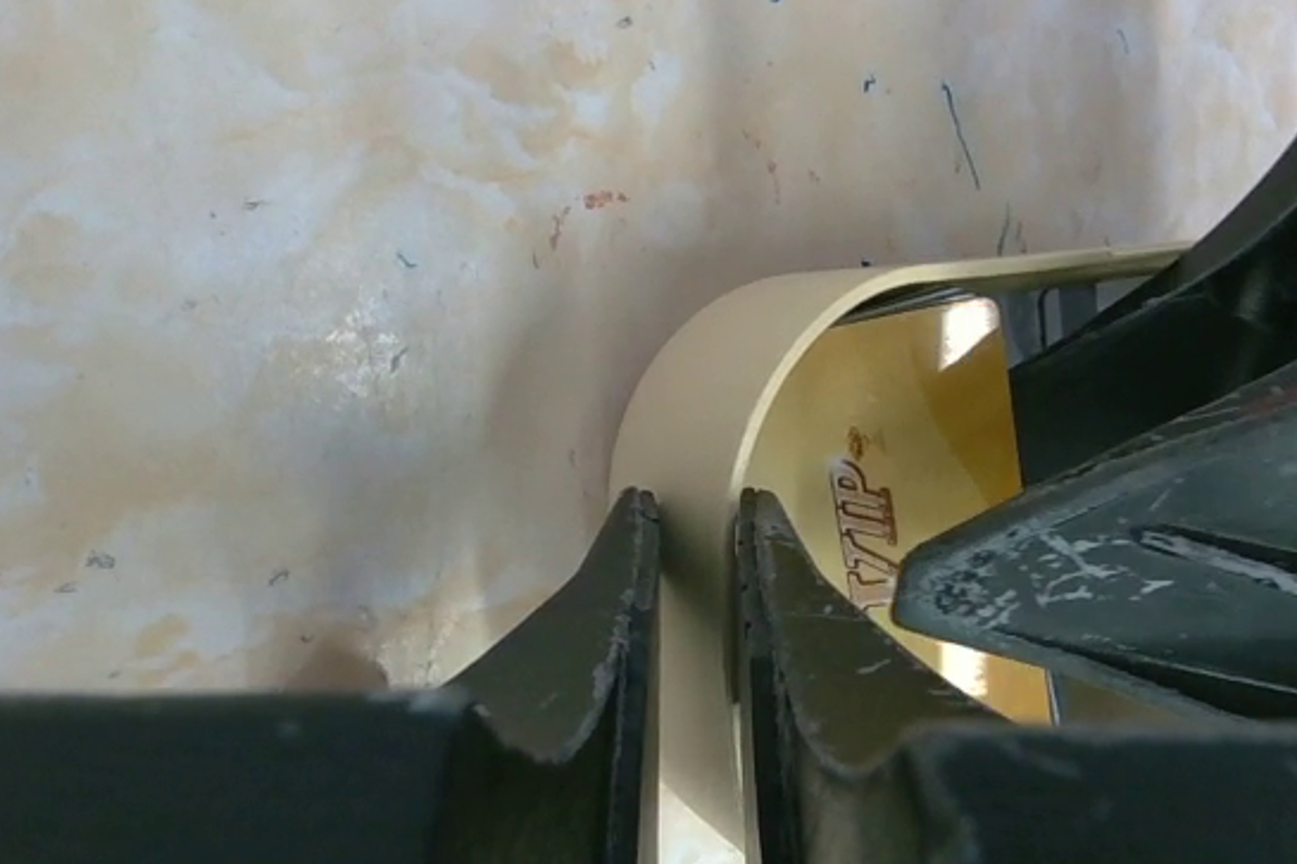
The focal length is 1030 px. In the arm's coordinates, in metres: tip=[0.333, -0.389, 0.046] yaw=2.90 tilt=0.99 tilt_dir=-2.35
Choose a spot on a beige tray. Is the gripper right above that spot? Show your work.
Beige tray: at (729, 348)
Going straight down, the gripper lands at: (704, 517)
Error right in the image ≈ 0.007 m
Error up in the image ≈ 0.023 m
Image right, in the arm's axes = (cos(yaw), sin(yaw)) = (cos(2.90), sin(2.90)) = (-0.971, 0.239)
Image up, in the arm's axes = (-sin(yaw), cos(yaw)) = (-0.239, -0.971)
Move = error right * image right + error up * image up = 0.007 * (-0.971, 0.239) + 0.023 * (-0.239, -0.971) = (-0.012, -0.021) m
New position = tip + move = (0.333, -0.389) + (-0.012, -0.021) = (0.321, -0.410) m
Distance to move = sqrt((-0.012)^2 + (-0.021)^2) = 0.024 m
Lined up (within 0.02 m)? 0.024 >= 0.02, so no
